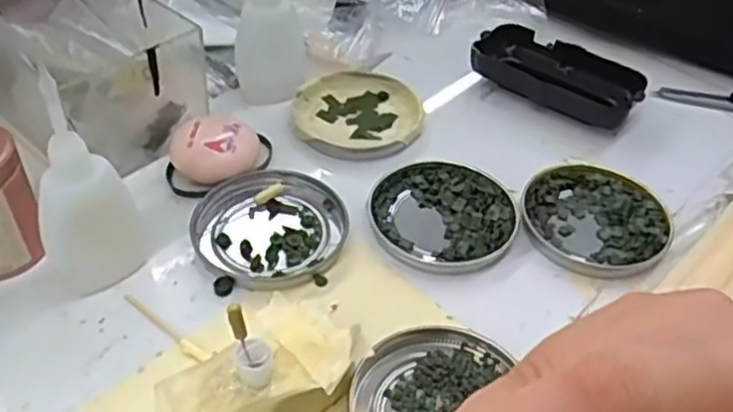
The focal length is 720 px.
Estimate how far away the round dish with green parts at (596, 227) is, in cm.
39.4
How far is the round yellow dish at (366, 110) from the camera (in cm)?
45.6
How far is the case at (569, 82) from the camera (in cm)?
47.9
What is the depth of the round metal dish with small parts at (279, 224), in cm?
38.1
